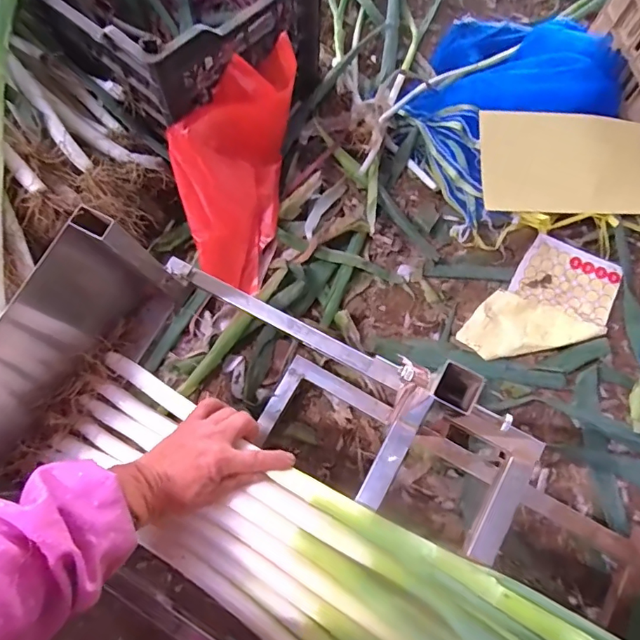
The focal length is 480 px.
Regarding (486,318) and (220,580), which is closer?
(220,580)

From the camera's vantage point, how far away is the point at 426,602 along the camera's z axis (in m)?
0.439

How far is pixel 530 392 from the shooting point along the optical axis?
2.454ft

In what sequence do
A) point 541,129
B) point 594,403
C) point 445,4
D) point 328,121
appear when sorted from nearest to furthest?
point 594,403 → point 541,129 → point 328,121 → point 445,4

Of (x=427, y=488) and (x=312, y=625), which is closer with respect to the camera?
(x=312, y=625)

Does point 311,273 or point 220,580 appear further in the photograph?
point 311,273

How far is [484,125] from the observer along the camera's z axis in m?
0.760

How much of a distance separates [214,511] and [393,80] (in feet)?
2.602

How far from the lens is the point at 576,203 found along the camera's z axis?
78.3 centimetres

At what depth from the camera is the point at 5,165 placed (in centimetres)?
61.1

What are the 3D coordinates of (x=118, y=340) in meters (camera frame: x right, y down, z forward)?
(-0.232, 0.023, 0.553)

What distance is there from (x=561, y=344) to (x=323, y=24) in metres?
0.750

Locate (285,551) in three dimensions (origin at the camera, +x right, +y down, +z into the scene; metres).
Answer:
(-0.034, 0.232, 0.480)

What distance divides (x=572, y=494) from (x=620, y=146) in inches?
22.87

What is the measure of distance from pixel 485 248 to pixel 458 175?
0.431 feet

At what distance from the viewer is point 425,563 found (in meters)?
0.447

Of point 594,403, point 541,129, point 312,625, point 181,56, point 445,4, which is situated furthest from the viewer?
point 445,4

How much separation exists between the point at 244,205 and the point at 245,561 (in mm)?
494

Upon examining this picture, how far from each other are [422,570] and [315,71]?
80.5 cm

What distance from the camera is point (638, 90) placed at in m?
0.828

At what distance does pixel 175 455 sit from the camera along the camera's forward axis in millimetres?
461

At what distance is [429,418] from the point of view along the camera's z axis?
2.030 feet

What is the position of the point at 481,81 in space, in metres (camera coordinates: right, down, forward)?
(0.275, -0.408, 0.820)
